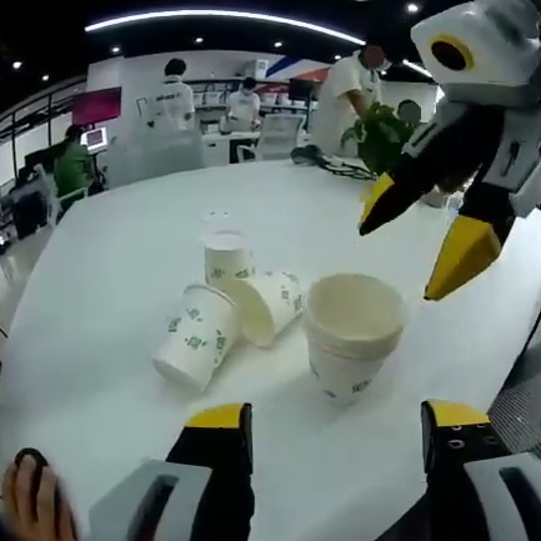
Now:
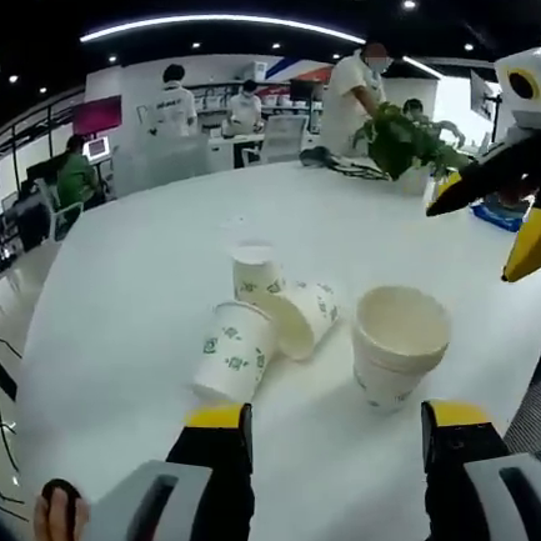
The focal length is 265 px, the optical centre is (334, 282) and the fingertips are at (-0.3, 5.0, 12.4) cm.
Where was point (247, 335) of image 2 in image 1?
[208, 317]
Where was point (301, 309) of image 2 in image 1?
[263, 295]
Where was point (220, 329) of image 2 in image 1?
[184, 310]
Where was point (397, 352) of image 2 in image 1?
[340, 337]
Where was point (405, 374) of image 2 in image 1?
[357, 361]
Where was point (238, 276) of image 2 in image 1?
[209, 263]
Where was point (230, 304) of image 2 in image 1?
[196, 286]
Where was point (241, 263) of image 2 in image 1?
[213, 249]
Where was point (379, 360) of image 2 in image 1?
[327, 346]
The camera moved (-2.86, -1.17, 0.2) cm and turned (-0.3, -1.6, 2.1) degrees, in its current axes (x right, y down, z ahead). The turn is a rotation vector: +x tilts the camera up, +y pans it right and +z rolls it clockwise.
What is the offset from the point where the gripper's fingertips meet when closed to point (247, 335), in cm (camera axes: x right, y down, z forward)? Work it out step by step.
Same point in image 1: (208, 317)
Lens distortion: too large to triangulate
Depth by eye ≈ 21.3 cm
Right of the camera ≈ -7.4 cm
Down from the camera ≈ 4.5 cm
From the fingertips = (right, down, depth) - fingertips = (-7.4, 4.5, 21.3) - (-0.3, 5.0, 12.4) = (-7.1, -0.5, 8.9) cm
If I closed now, would that point be between the fingertips? no
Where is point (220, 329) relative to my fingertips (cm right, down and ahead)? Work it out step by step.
Same point in image 1: (184, 310)
Lens distortion: too large to triangulate
Depth by eye ≈ 21.2 cm
Right of the camera ≈ -9.9 cm
Down from the camera ≈ 4.0 cm
From the fingertips = (right, down, depth) - fingertips = (-9.9, 4.0, 21.2) - (-0.3, 5.0, 12.4) = (-9.6, -1.0, 8.8) cm
If I closed now, would that point be between the fingertips? no
